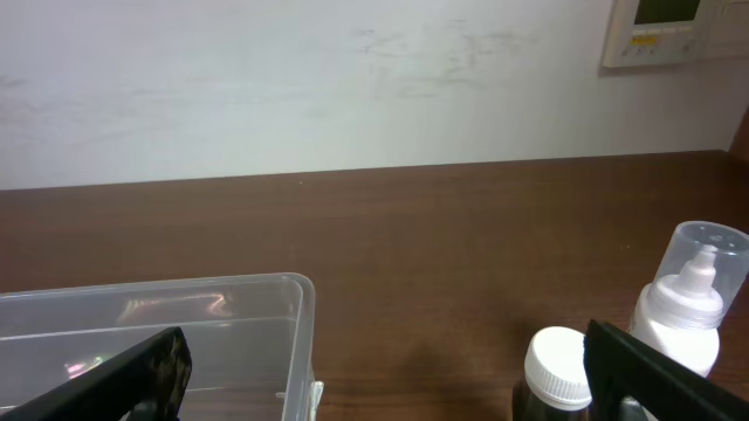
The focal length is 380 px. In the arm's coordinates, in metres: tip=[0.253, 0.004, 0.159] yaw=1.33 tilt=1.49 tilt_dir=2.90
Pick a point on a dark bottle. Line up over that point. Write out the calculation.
Dark bottle: at (557, 379)
Spot straight below the gripper: below the picture
Offset right in the picture ≈ 0.079 m
Offset up in the picture ≈ 0.044 m
Picture right, in the arm's axes = (cos(yaw), sin(yaw)) = (cos(1.33), sin(1.33)) = (0.238, 0.971)
Picture up, in the arm's axes = (-sin(yaw), cos(yaw)) = (-0.971, 0.238)
Move = offset right × picture right + offset up × picture up = 0.079 × (0.238, 0.971) + 0.044 × (-0.971, 0.238) = (-0.024, 0.087) m
Goal = tip + move = (0.253, 0.004) + (-0.024, 0.087) = (0.229, 0.091) m
Length of the move = √((-0.024)² + 0.087²) = 0.090 m
Already lined up (within 0.02 m)? 0.090 ≥ 0.02, so no
